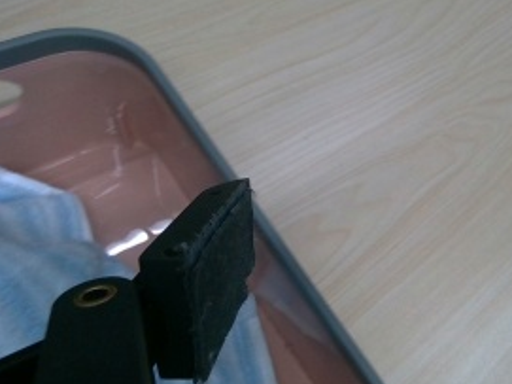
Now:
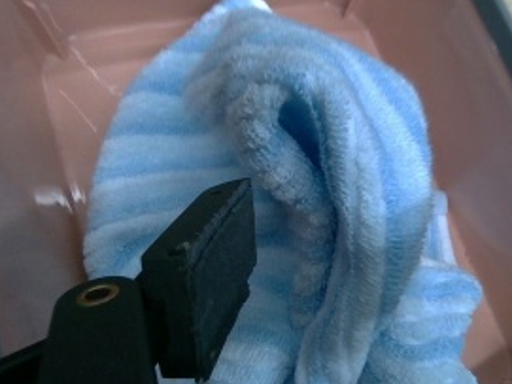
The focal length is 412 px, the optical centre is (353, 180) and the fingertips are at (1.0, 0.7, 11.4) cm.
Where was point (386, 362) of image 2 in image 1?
out of view
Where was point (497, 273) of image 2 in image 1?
[316, 360]
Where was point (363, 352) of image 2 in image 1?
out of view
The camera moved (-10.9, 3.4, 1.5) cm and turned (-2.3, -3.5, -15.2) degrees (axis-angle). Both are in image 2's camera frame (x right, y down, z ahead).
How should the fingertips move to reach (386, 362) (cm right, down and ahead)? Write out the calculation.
Same point in image 1: out of view, so can't triangulate
Depth ≈ 12.3 cm
Right of the camera = (x − centre x) × depth / focal length = (386 − 353) × 12.3 / 412 = 1.0 cm
Down from the camera = (y − centre y) × depth / focal length = (362 − 180) × 12.3 / 412 = 5.4 cm
From the fingertips = (right, down, depth) − fingertips = (1.0, 5.4, 12.3) − (1.0, 0.7, 11.4) = (0.0, 4.7, 0.9) cm
Would the fingertips close on that exact spot? no
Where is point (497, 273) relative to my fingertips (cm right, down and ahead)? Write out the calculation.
Same point in image 1: (316, 360)
Lens distortion: small
Without the rotation = (316, 360) rotated by (2.3, 3.5, 15.2) degrees = (299, 327)
Parallax in x = 299 − 497 = -198 px
Pixels from centre = 299 − 353 = -54 px
Depth = (focal length × move right − pixels from centre × move ahead) / parallax = (412 × (-10.9) − (-54) × 1.5) / (-198) = (-4490.8 − (-81)) / (-198) = -4409.8 / (-198) = 22.3 cm
Right of the camera = (x − centre x) × depth / focal length = (497 − 353) × 22.3 / 412 = 7.8 cm
Down from the camera = (y − centre y) × depth / focal length = (273 − 180) × 22.3 / 412 = 5.0 cm
From the fingertips = (right, down, depth) − fingertips = (7.8, 5.0, 22.3) − (1.0, 0.7, 11.4) = (6.8, 4.3, 10.9) cm
Would the fingertips close on that exact spot? no
